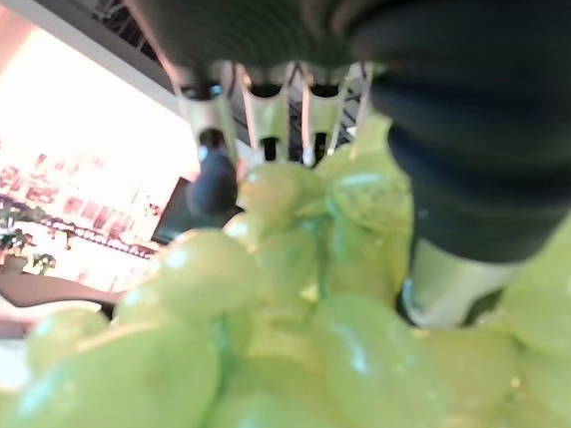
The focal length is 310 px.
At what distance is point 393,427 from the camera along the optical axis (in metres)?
0.058

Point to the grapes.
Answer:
[268, 351]

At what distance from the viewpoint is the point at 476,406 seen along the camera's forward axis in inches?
2.57

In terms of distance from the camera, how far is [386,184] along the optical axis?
85mm

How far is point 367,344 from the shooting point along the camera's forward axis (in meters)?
0.063

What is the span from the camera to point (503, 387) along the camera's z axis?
6.5 cm

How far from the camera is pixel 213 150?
0.391ft

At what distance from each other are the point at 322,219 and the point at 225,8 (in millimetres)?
60

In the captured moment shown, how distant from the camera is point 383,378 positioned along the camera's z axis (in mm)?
60

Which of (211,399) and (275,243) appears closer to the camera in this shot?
(211,399)

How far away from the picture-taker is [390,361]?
0.061 metres

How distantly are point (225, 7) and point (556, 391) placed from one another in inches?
4.23

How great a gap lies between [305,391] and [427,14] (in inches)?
2.70

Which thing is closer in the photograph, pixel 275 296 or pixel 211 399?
pixel 211 399

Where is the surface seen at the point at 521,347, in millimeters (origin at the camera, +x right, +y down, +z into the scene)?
(53, 30, 67)

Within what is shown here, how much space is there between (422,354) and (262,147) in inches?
4.06

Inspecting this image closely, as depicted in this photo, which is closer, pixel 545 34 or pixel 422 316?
pixel 545 34

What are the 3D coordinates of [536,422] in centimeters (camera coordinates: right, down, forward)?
(5.5, 4.6, 6.3)
